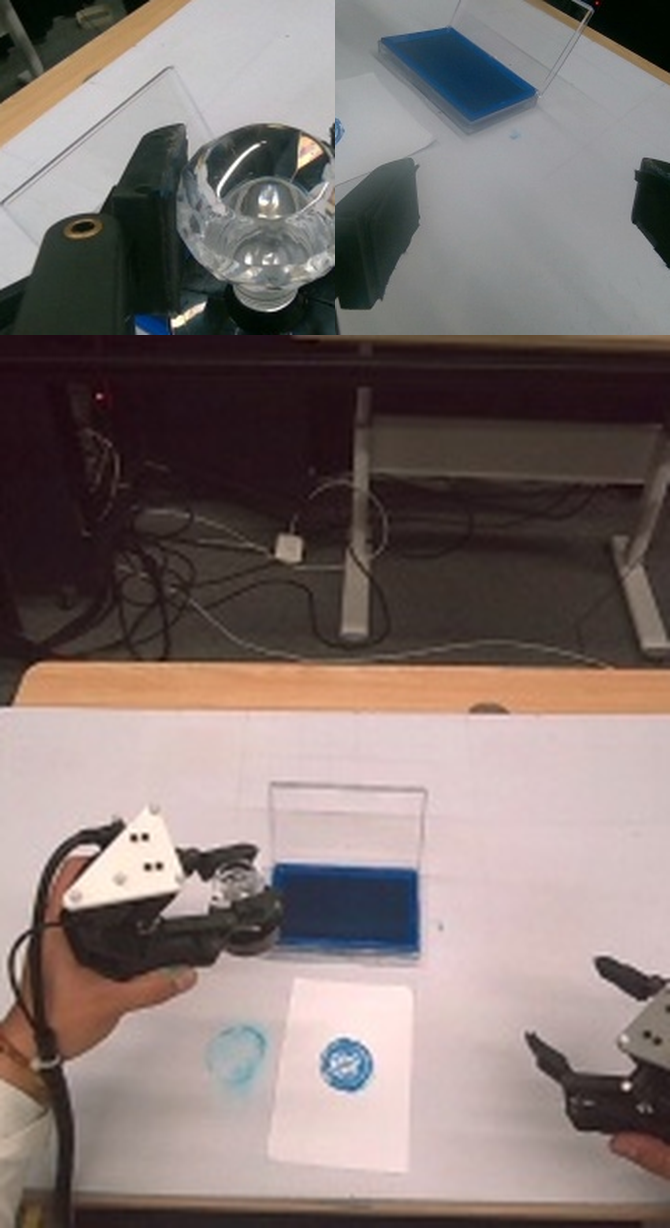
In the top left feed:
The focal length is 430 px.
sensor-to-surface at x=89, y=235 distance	7.7 centimeters
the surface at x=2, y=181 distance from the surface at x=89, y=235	33.5 centimeters
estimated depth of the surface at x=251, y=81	41.9 centimeters
